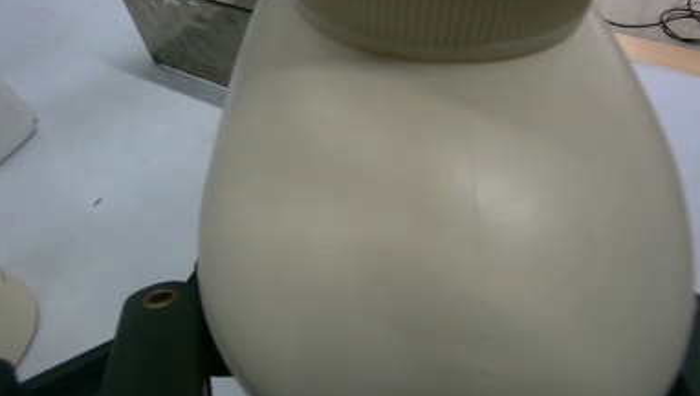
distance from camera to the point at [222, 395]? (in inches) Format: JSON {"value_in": 7.4}
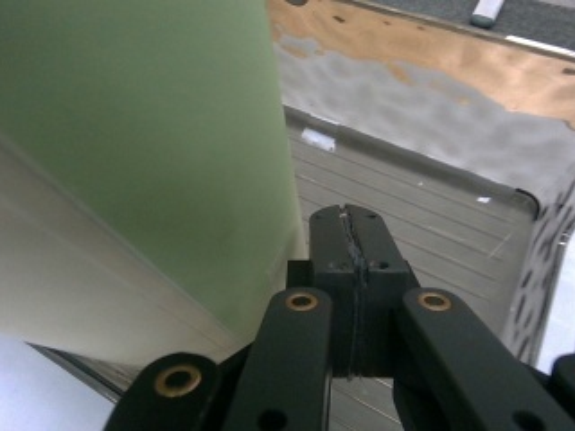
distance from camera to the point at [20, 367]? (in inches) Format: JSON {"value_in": 6.8}
